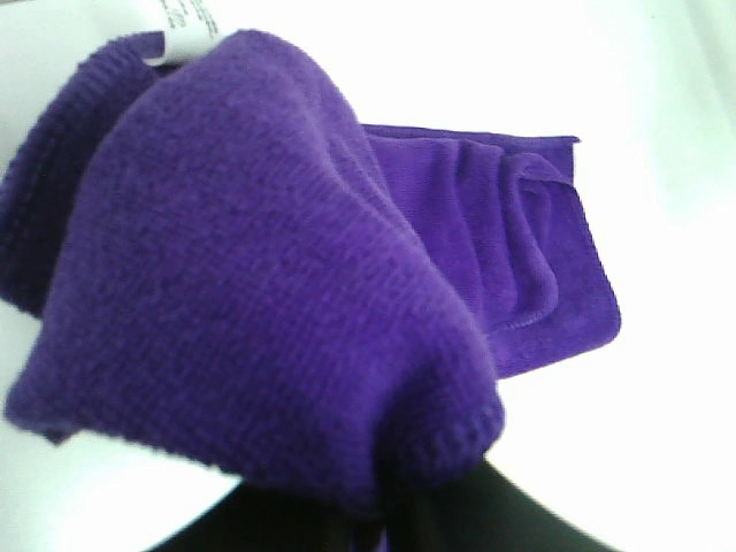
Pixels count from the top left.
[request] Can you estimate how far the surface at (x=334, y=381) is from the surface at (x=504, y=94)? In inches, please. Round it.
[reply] Around 10 in
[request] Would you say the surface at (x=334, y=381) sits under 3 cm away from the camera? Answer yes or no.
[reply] No
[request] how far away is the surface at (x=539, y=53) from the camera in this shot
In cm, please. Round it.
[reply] Around 32 cm
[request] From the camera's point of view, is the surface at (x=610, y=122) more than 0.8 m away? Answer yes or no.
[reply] No
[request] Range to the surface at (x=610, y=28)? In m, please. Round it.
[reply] Around 0.35 m
